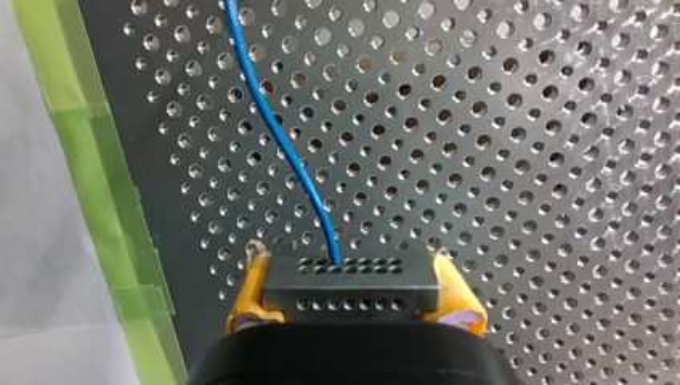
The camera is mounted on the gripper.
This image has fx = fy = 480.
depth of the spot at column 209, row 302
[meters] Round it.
0.35 m
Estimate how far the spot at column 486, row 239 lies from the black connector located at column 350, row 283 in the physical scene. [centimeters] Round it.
21 cm
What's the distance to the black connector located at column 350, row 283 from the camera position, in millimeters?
121 mm
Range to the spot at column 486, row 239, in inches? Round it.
12 in
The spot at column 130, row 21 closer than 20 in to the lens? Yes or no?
Yes
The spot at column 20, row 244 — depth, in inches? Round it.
14 in
